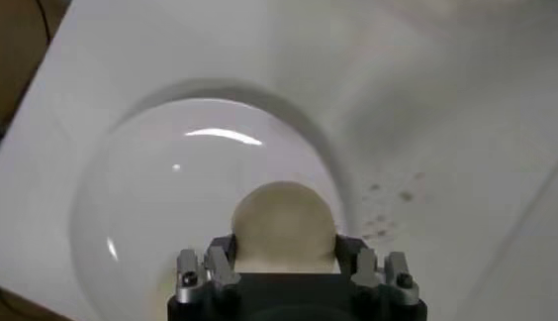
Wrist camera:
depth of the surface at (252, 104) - 38 centimetres.
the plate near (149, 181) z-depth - 38 centimetres.
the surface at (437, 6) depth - 38 centimetres.
